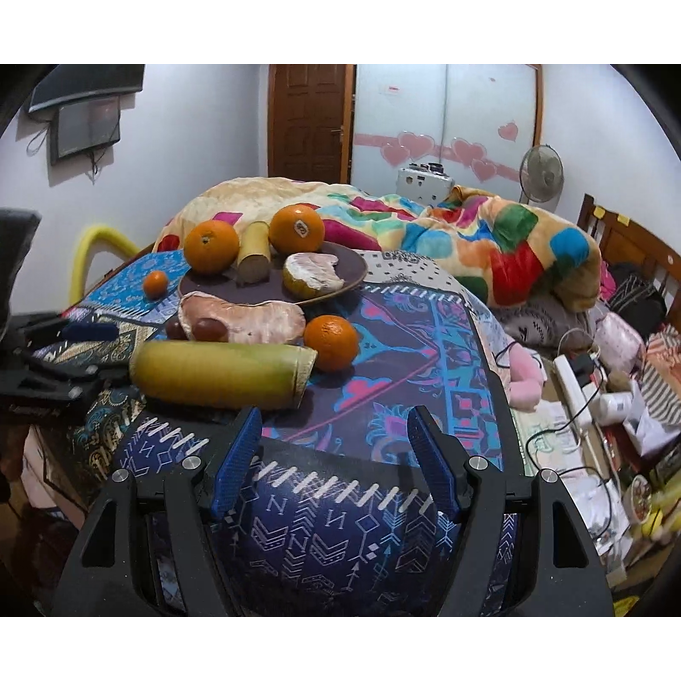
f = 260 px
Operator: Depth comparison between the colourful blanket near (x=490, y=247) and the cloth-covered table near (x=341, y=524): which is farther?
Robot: colourful blanket
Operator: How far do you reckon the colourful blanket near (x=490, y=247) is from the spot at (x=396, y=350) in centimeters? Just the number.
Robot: 49.7
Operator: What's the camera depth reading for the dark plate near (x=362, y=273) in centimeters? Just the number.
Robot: 24.0
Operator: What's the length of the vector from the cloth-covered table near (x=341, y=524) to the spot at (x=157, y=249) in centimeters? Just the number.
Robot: 84.5
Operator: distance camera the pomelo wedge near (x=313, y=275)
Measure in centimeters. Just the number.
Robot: 21.4
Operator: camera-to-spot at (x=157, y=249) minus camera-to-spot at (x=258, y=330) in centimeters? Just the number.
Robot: 47.3
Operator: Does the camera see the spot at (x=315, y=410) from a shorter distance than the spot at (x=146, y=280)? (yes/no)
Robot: Yes.
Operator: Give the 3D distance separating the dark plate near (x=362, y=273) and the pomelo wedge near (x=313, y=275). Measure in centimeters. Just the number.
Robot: 5.2
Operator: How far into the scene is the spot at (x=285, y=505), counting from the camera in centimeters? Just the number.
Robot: 10.3
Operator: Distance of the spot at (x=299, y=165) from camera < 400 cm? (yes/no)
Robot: Yes.
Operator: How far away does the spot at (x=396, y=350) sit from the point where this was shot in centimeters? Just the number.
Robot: 19.0
